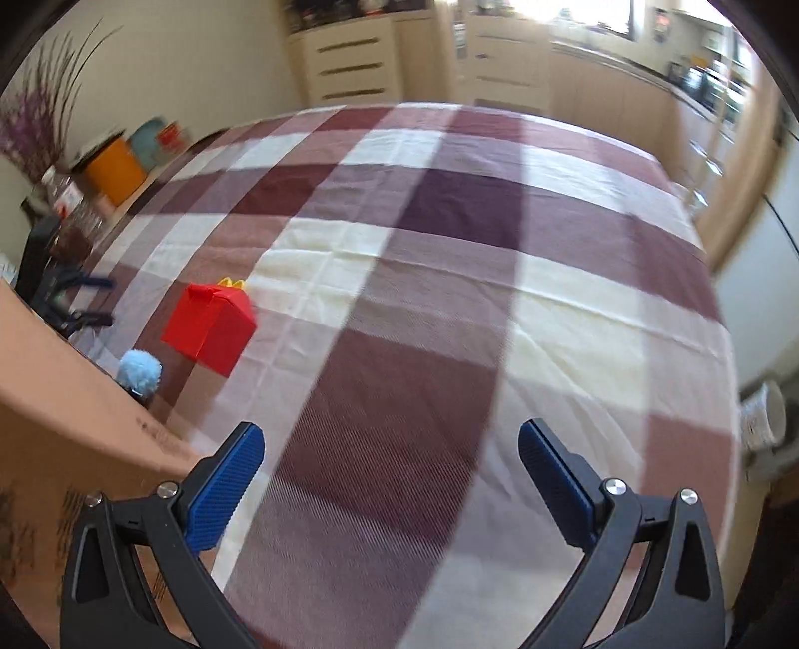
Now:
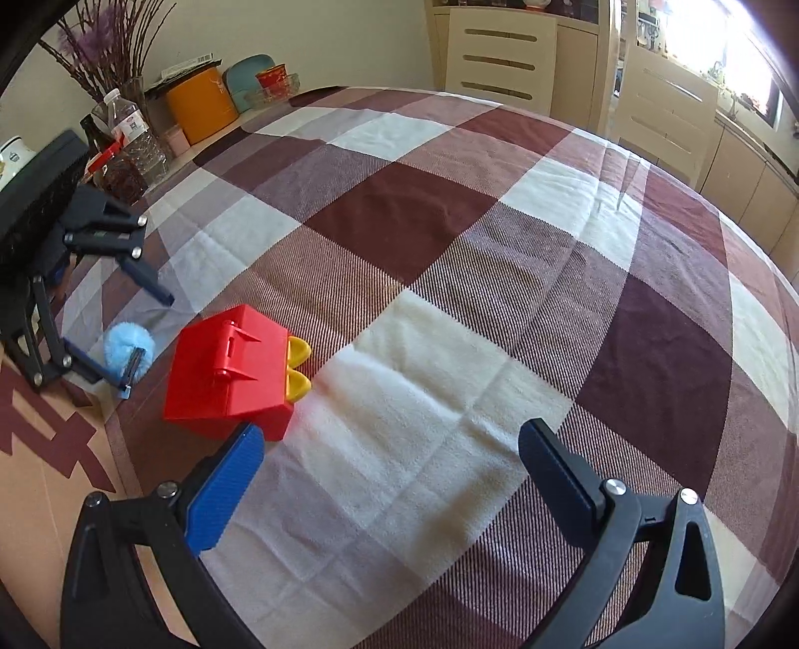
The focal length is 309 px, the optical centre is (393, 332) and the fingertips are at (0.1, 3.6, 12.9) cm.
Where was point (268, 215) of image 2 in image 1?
[205, 218]
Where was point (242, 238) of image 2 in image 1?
[191, 235]
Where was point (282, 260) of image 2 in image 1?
[222, 233]
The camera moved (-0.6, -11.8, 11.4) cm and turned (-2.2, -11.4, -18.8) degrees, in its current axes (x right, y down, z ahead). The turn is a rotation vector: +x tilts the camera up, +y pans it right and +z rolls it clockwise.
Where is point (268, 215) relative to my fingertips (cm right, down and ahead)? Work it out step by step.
Same point in image 1: (205, 218)
Lens distortion: too large to triangulate
Depth ~ 23.5 cm
Right of the camera ~ -10.6 cm
Down from the camera ~ -10.0 cm
From the fingertips = (right, down, depth) - fingertips = (-10.6, -10.0, 23.5) - (0.1, 3.6, 12.9) = (-10.7, -13.6, 10.6) cm
Would the fingertips close on that exact spot? no
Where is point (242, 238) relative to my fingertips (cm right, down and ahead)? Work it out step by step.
Same point in image 1: (191, 235)
Lens distortion: too large to triangulate
Depth ~ 22.5 cm
Right of the camera ~ -12.4 cm
Down from the camera ~ -7.8 cm
From the fingertips = (right, down, depth) - fingertips = (-12.4, -7.8, 22.5) - (0.1, 3.6, 12.9) = (-12.5, -11.4, 9.6) cm
Would the fingertips close on that exact spot? no
